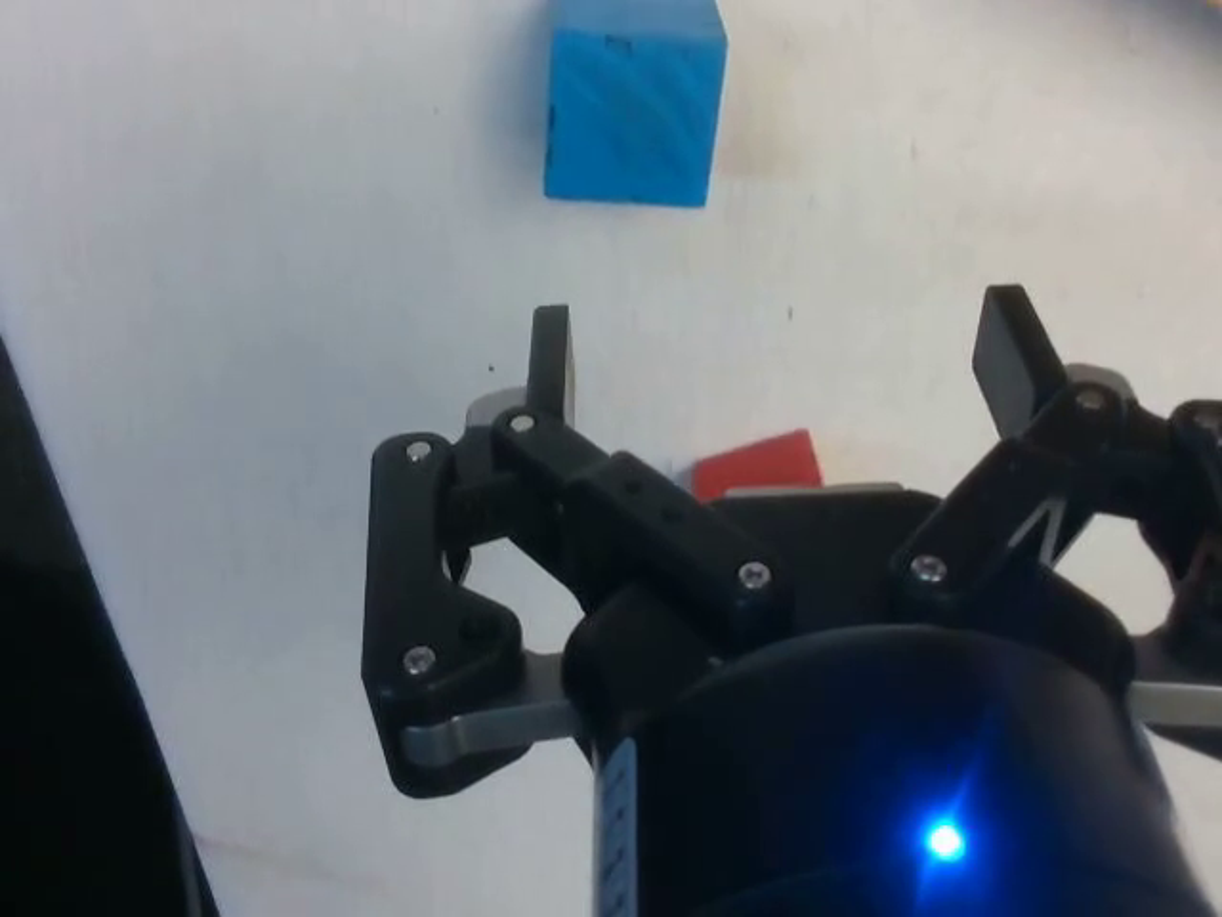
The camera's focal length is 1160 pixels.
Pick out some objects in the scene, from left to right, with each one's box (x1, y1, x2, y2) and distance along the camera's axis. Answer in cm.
- blue cube: [544, 0, 727, 206], 31.7 cm
- red block: [691, 430, 823, 502], 44.6 cm

